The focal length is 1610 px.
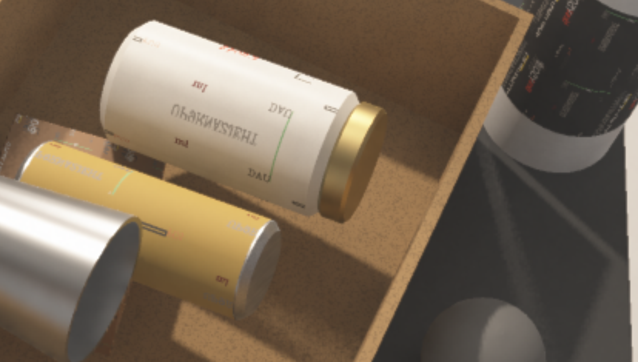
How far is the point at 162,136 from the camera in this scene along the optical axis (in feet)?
2.77

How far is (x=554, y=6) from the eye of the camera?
897 mm

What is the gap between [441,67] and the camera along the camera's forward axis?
0.95 metres

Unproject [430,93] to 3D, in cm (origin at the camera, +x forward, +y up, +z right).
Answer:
(97.6, 5.3, 6.7)

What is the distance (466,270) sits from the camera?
0.95 metres

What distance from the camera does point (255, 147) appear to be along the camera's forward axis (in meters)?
0.83

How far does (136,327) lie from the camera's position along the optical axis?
88.0 cm

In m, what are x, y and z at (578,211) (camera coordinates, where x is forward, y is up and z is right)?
(0.984, -0.019, 0.156)

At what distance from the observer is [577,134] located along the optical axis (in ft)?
3.15

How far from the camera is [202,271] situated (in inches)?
30.81

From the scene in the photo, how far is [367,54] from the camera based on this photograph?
0.97 metres
